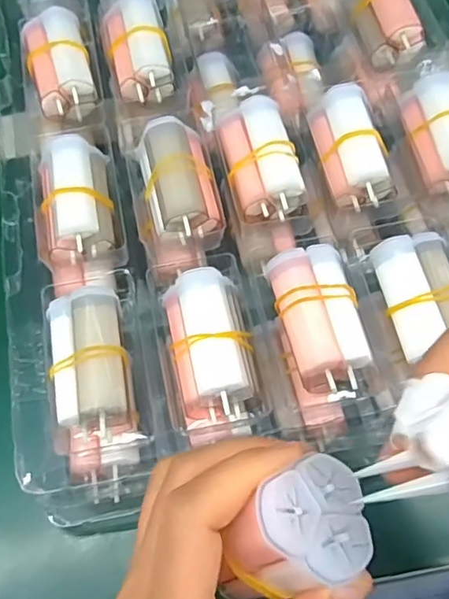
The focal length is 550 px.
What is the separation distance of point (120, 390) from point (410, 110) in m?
0.226

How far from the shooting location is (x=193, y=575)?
0.508ft

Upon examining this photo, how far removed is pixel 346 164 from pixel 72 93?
0.160m

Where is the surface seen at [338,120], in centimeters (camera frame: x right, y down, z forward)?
(6.2, -9.8, 30.6)

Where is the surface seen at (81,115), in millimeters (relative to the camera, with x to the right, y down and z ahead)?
(-86, -111, 327)

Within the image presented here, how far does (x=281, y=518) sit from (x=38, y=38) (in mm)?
305

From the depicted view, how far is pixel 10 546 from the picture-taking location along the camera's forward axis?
27.2 cm

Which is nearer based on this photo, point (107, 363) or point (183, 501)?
point (183, 501)

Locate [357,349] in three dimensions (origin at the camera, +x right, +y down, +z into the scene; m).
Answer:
(0.059, 0.023, 0.252)

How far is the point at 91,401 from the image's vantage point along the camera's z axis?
23.4 cm

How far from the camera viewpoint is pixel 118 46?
32.7 cm

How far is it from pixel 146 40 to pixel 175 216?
11.5 centimetres

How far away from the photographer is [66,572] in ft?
0.883

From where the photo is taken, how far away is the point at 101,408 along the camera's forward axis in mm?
235

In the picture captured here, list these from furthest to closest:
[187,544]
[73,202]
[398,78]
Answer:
[398,78] → [73,202] → [187,544]

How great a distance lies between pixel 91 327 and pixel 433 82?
23.1 centimetres

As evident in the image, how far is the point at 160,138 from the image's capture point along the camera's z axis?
0.296 m

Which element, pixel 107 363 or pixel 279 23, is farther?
pixel 279 23

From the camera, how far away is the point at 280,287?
26.5 cm

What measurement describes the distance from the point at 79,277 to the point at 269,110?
0.139 metres

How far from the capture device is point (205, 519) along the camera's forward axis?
160 millimetres

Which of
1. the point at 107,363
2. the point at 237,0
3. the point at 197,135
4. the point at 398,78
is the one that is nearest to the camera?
the point at 107,363

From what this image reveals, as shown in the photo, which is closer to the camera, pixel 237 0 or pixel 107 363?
pixel 107 363
